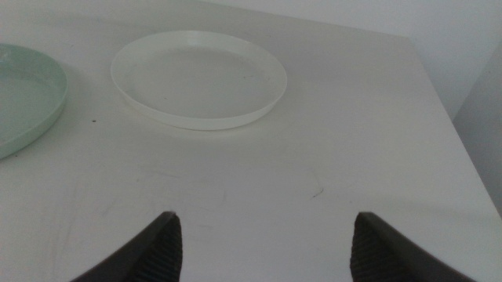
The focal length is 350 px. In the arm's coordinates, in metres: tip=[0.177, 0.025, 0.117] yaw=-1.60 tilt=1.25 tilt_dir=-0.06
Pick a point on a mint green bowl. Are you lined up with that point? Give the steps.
Mint green bowl: pixel (34, 83)
Going straight down, the gripper lands: below the picture
Gap right in the picture ≈ -0.216 m
Gap up in the picture ≈ 0.241 m
Picture right, in the arm's axes = (cos(yaw), sin(yaw)) = (cos(-1.60), sin(-1.60)) = (-0.029, -1.000)
Picture up, in the arm's axes = (-sin(yaw), cos(yaw)) = (1.000, -0.029)
Move = gap right × picture right + gap up × picture up = -0.216 × (-0.029, -1.000) + 0.241 × (1.000, -0.029) = (0.247, 0.209) m
Goal = tip + move = (0.177, 0.025) + (0.247, 0.209) = (0.424, 0.234) m
Distance to move = √(0.247² + 0.209²) = 0.324 m
Lined up (within 0.02 m)? 0.324 ≥ 0.02, so no
